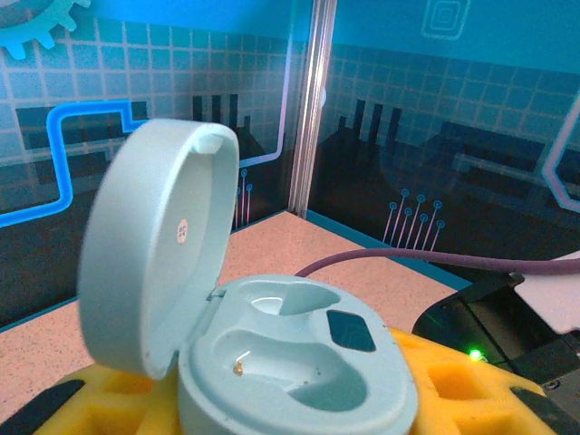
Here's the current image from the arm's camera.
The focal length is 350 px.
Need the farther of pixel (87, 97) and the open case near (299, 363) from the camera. Pixel (87, 97).
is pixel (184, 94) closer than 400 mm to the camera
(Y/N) N.
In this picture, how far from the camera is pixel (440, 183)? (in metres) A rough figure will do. ~0.72 m.
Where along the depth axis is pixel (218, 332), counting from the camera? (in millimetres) ~63 mm.
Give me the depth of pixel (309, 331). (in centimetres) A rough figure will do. ~7 cm.
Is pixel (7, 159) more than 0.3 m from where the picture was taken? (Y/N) Y.
